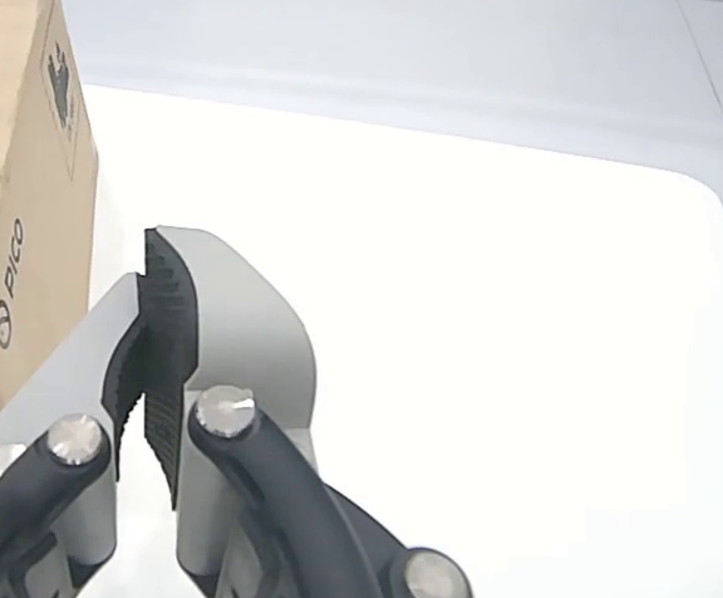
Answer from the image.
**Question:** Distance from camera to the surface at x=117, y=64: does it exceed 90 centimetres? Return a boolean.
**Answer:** True

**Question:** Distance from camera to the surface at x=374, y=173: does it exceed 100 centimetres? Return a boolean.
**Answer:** False

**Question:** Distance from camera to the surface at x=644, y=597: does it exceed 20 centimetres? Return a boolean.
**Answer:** True

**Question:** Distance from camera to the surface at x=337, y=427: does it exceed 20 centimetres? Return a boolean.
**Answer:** True

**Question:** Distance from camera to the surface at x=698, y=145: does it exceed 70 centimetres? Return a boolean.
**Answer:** True

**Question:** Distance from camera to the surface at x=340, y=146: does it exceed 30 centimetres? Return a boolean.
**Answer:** True

